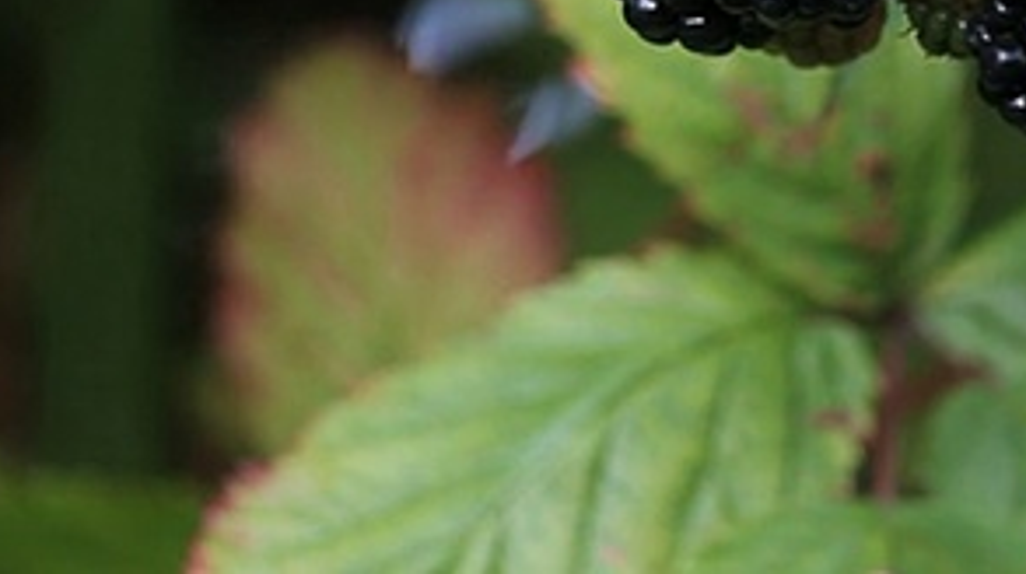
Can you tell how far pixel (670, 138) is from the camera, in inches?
Close to 16.5 in.
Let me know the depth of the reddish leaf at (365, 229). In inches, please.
Looks like 20.2 in.
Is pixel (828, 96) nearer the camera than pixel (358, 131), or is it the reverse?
It's pixel (828, 96).
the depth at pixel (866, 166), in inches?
About 16.4 in.
